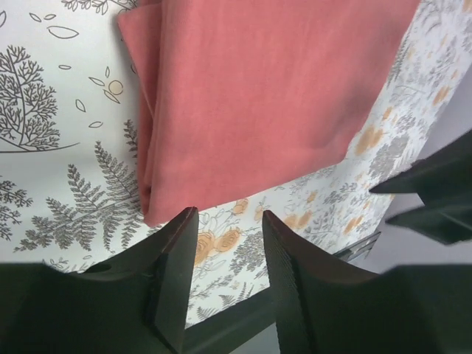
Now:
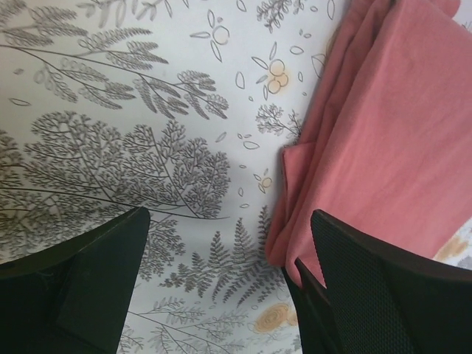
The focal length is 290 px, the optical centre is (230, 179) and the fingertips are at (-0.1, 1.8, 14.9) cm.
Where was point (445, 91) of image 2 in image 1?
out of view
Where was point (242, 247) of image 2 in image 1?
[118, 179]
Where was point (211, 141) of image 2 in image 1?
out of view
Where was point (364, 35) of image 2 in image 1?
out of view
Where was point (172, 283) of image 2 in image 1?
[36, 243]
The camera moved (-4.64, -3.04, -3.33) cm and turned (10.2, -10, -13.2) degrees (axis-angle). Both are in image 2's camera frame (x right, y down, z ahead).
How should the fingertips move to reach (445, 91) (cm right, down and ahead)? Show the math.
In image 1: out of view, so can't triangulate
Depth ≈ 19.1 cm
Right of the camera ≈ 14.4 cm
Down from the camera ≈ -5.9 cm
Offset = (right, down, depth) - fingertips = (14.4, -5.9, 19.1) - (-0.1, 1.8, 14.9) = (14.5, -7.7, 4.2) cm
Between the fingers? no
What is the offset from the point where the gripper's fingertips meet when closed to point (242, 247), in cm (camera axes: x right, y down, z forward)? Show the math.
In image 1: (118, 179)
Lens distortion: small
Corrected for the turn = (118, 179) rotated by (-10.2, 10, 13.2) degrees = (169, 210)
Parallax in x = 169 - 242 = -73 px
Pixels from centre = 169 - 230 = -61 px
Depth = (focal length · move right - pixels from centre · move ahead) / parallax = (290 · (-4.64) - (-61) · (-3.33)) / (-73) = (-1345.6 - 203.13) / (-73) = -1548.73 / (-73) = 21.2 cm
Right of the camera = (x - centre x) · depth / focal length = (242 - 230) · 21.2 / 290 = 0.9 cm
Down from the camera = (y - centre y) · depth / focal length = (247 - 179) · 21.2 / 290 = 5.0 cm
Offset = (right, down, depth) - fingertips = (0.9, 5.0, 21.2) - (-0.1, 1.8, 14.9) = (1.0, 3.2, 6.3) cm
Between the fingers? no
